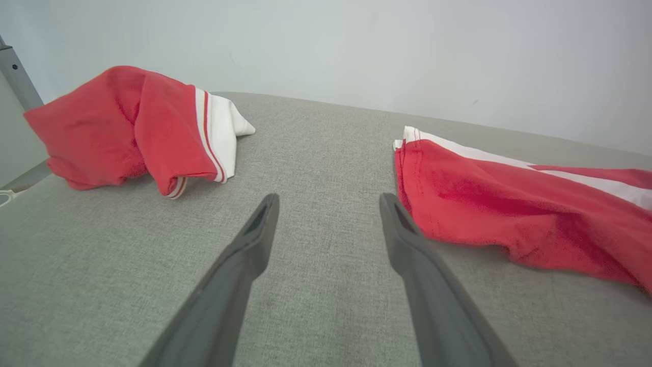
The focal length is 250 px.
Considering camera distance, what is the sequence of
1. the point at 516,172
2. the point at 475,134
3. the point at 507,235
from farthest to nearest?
1. the point at 475,134
2. the point at 516,172
3. the point at 507,235

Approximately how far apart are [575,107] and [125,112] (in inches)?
33.49

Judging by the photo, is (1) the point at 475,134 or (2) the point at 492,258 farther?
(1) the point at 475,134

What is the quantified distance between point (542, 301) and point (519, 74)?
1.865 feet

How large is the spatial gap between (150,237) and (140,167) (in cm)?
7.0

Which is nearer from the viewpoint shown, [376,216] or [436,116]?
[376,216]

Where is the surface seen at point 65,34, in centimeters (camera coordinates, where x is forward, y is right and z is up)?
(60.1, -68.8, 42.3)

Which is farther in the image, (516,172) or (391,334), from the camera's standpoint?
(516,172)

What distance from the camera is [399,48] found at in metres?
0.542

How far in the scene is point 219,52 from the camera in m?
0.593

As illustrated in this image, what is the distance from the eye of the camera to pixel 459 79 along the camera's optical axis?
563 millimetres

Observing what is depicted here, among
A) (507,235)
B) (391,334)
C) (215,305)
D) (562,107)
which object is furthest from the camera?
(562,107)

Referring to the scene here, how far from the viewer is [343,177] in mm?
263

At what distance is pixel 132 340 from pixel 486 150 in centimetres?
41.6

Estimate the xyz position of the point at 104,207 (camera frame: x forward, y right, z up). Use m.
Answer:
(0.217, -0.201, -0.011)

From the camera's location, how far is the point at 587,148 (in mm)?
412

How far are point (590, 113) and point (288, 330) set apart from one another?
0.816m

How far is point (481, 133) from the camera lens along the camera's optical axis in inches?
15.37

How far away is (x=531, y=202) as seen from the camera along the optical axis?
20.7 cm

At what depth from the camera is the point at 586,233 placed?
19.4cm

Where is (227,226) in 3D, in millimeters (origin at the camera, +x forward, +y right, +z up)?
(210, -84, -27)

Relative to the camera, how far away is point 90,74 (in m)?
0.659

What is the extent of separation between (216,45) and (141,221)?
1.792 feet
